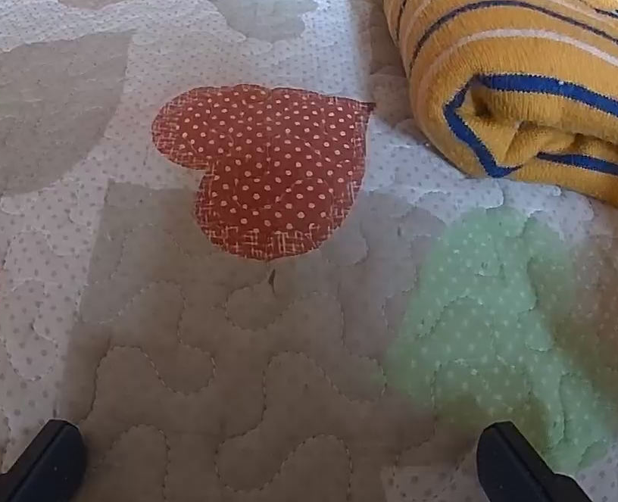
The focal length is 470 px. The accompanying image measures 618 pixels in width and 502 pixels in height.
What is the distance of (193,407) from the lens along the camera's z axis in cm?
11.3

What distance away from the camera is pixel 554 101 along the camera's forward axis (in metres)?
0.13

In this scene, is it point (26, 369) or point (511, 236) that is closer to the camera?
point (26, 369)

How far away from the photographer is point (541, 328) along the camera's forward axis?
139mm

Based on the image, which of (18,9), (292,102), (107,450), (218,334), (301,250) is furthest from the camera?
(18,9)

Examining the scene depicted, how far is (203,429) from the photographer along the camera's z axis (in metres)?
0.11

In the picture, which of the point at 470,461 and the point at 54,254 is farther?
the point at 54,254

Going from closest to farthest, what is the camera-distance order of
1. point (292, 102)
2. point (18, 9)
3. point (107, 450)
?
point (107, 450) → point (292, 102) → point (18, 9)

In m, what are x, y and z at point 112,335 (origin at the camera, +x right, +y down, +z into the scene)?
(-0.056, 0.023, 0.122)

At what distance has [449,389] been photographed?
12.4 cm

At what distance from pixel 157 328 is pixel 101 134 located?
9.5cm

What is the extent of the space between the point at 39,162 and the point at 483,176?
0.17 metres

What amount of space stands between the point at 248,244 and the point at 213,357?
0.129 ft

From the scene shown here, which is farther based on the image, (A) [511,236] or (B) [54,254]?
(A) [511,236]

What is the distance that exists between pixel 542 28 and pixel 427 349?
114mm

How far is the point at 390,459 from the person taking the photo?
0.363 feet

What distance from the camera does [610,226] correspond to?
0.17 m

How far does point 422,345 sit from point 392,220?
0.05 m

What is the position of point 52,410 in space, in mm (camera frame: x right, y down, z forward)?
(-69, 42, 106)

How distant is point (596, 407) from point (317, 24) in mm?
228

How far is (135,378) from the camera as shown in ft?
0.38

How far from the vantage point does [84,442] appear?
10.3cm

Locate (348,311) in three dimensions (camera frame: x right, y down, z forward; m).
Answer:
(0.012, 0.018, 0.136)
